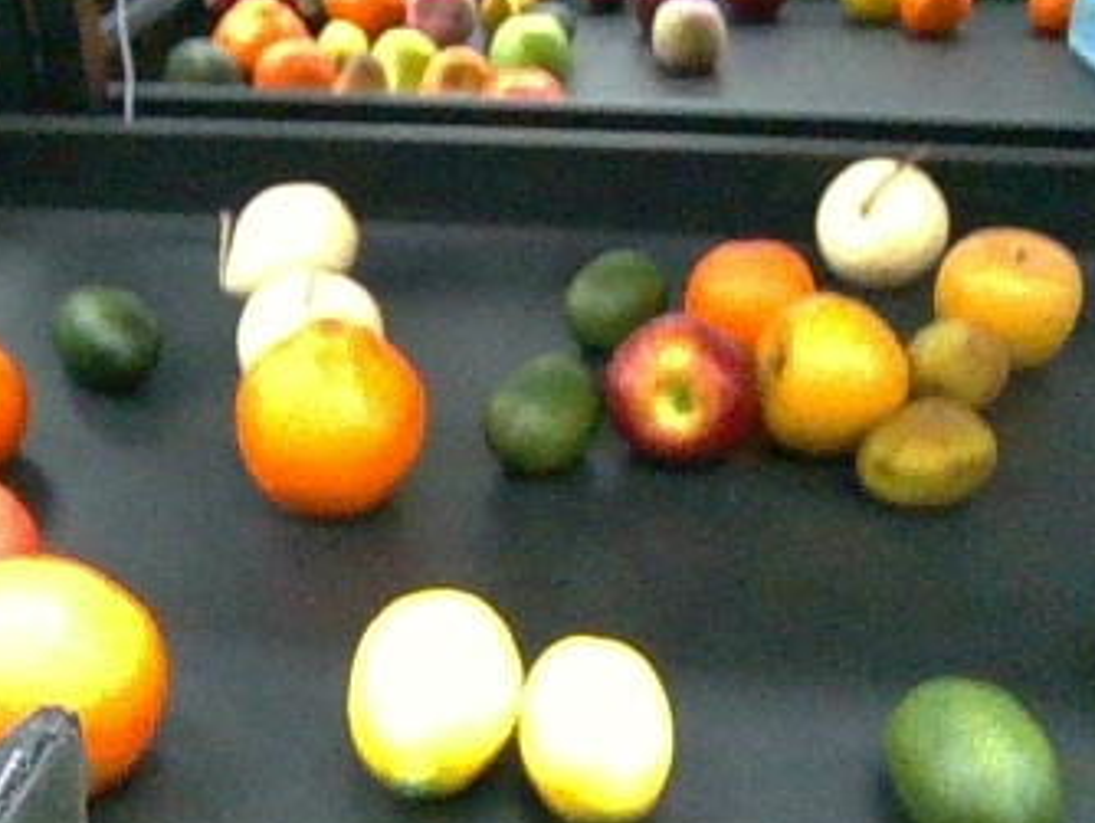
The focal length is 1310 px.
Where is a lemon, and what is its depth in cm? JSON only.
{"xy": [598, 726], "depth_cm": 47.8}
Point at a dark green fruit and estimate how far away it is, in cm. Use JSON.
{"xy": [975, 772], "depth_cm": 45.8}
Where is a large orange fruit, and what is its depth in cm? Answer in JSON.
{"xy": [27, 660], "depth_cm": 45.9}
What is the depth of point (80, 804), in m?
0.099
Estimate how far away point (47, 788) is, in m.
0.091
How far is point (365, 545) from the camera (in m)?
0.659
